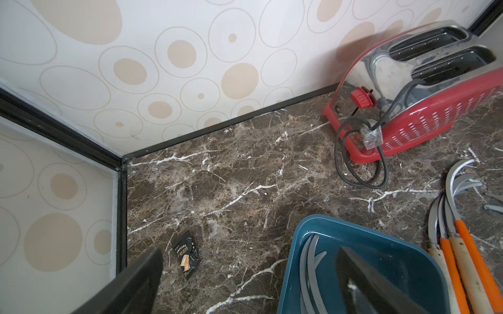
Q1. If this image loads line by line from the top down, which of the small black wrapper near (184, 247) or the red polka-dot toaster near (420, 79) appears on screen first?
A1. the red polka-dot toaster

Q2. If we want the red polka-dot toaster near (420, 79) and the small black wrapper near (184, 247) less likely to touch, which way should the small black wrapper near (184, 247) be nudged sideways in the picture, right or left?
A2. left

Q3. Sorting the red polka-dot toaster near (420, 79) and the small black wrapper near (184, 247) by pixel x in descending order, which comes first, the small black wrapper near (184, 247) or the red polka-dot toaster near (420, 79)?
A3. the red polka-dot toaster

